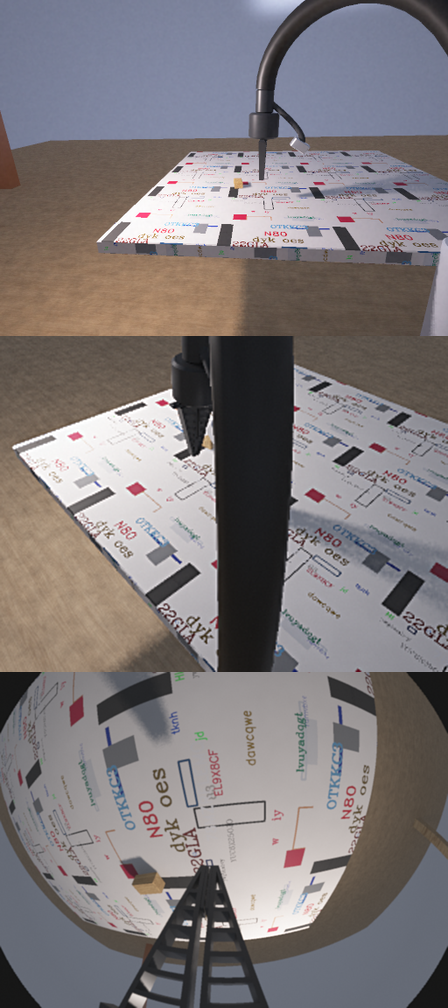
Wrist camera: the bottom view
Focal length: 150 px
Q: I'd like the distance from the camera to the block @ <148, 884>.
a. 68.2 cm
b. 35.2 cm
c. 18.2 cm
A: c.
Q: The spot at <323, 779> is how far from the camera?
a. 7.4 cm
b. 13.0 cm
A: b.
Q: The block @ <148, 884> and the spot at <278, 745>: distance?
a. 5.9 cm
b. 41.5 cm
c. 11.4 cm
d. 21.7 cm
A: d.
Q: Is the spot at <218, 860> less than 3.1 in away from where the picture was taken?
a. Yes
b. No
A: b.
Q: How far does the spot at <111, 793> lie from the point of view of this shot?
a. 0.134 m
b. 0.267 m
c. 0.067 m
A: a.
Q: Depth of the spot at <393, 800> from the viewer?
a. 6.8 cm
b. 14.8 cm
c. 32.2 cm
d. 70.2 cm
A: d.
